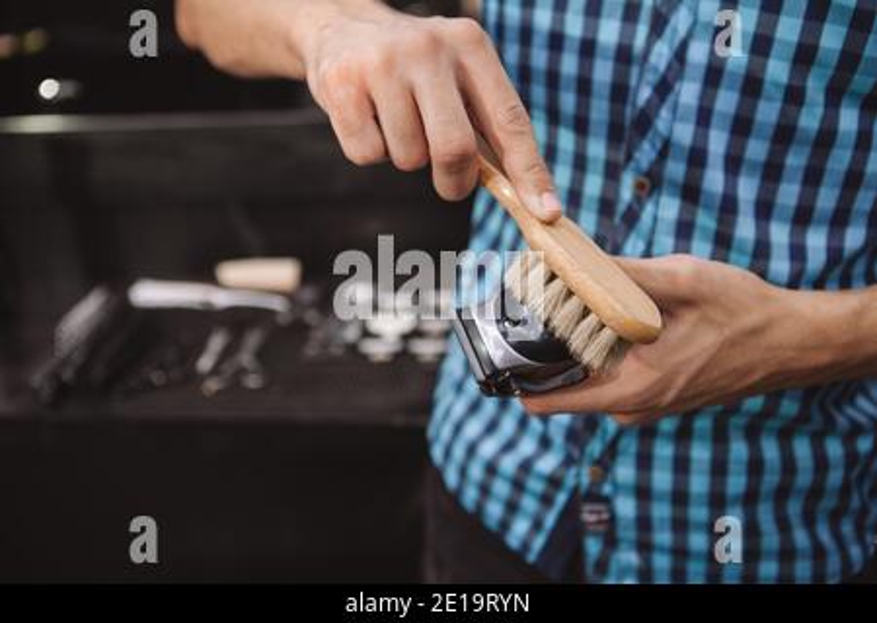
Q1. What is the distance between the camera and the black clipper @ (513, 349)?
(1) 161cm (2) 74cm
A1. 2

Q2. depth of the brush bristles @ (564, 314)
(1) 102cm (2) 144cm (3) 52cm (4) 73cm
A2. 4

Q3. Width of the black clipper @ (513, 349) greater than 10cm?
(1) No (2) Yes
A3. 1

Q4. How long is the brush bristles @ (564, 314), measured along its longest visible side?
(1) 7cm (2) 5cm
A4. 1

